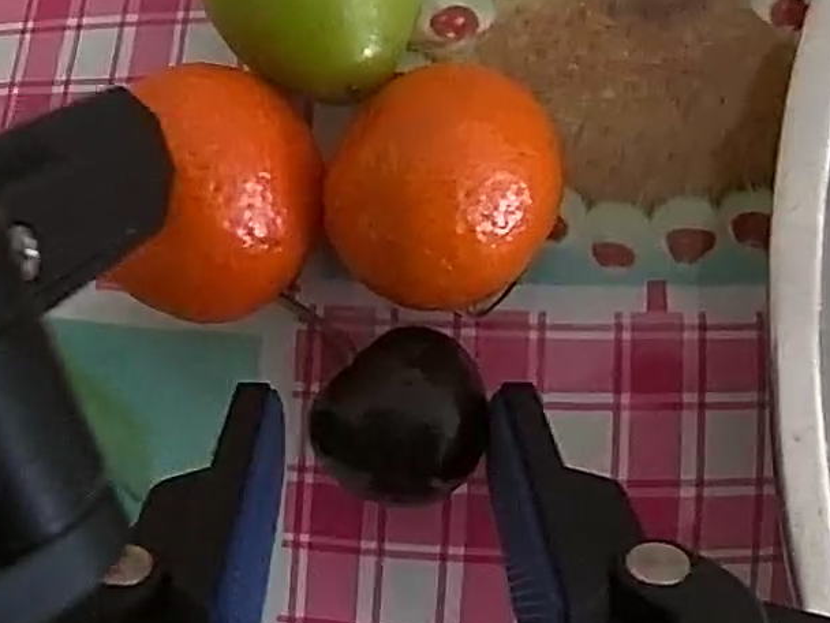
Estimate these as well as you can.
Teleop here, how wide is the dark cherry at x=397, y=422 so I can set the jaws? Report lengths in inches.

The dark cherry at x=397, y=422: about 1.0 in.

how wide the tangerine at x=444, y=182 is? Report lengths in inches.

Somewhere near 1.3 in.

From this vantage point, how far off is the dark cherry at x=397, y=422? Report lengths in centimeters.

It's about 11.7 cm away.

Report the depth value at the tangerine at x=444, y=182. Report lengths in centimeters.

11.3 cm or so.

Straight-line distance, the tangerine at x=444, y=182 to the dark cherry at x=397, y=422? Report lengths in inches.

Estimated: 1.4 in.

